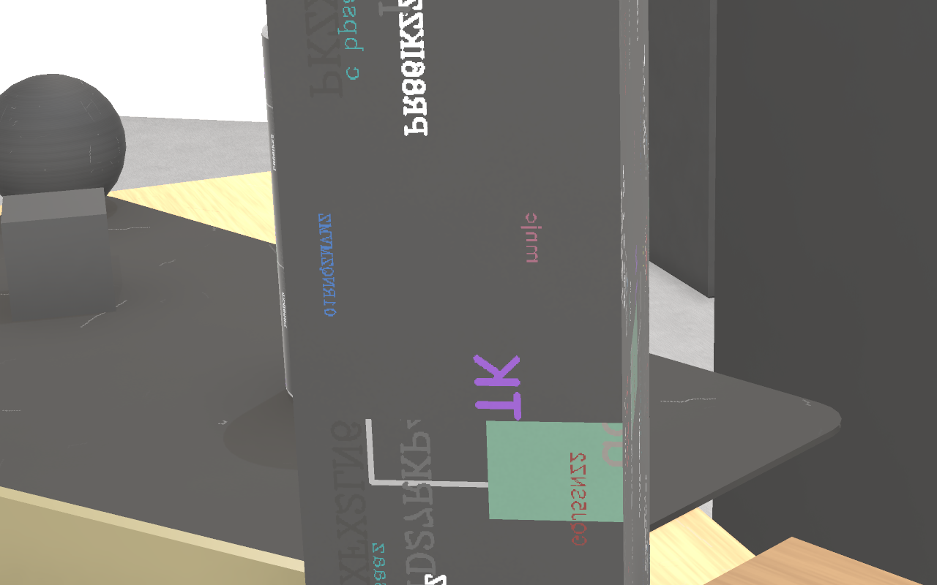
Q: I'd like the distance from the camera to the ball at 58,137. Answer in millimetres. Return JSON.
A: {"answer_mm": 849}
Q: depth of the point at 559,352
Answer in millimetres. Return JSON.
A: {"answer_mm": 328}
Q: Is the point at 602,67 or is the point at 21,140 the farther one from the camera? Return JSON.
A: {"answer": "point at 21,140"}
Q: What's the camera's distance to the point at 430,490 (millimetres)? Return JSON.
A: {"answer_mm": 339}
